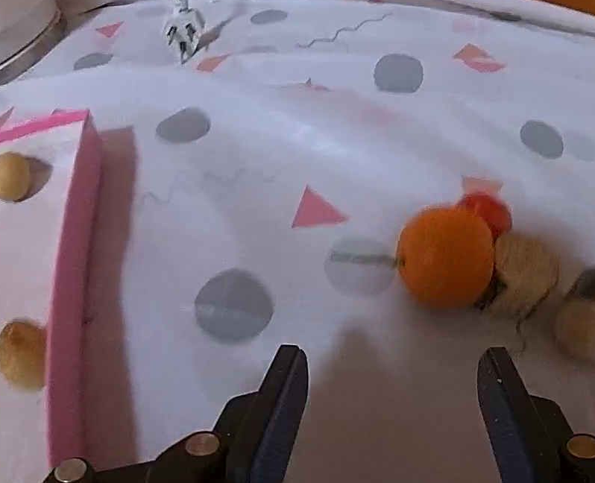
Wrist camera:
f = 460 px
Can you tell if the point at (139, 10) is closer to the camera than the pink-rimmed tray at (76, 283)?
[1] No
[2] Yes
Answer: [1]
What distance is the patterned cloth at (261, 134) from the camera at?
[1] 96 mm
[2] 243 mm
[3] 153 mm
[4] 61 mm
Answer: [2]
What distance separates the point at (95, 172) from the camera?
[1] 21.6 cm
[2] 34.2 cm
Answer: [1]
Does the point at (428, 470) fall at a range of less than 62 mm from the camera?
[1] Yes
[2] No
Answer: [2]
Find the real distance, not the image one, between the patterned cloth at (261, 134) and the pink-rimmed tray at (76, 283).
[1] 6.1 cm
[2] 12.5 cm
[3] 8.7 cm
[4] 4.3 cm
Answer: [2]
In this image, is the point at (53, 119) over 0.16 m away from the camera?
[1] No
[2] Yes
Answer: [2]
